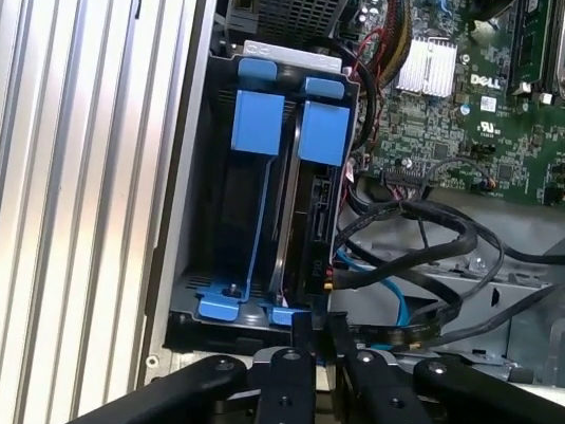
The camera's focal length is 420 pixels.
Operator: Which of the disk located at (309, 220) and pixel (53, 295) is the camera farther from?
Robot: Pixel (53, 295)
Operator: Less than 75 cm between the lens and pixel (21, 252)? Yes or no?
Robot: Yes
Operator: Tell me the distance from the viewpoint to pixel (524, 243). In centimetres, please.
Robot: 36 cm
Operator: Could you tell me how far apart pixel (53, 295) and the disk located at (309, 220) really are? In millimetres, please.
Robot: 232 mm
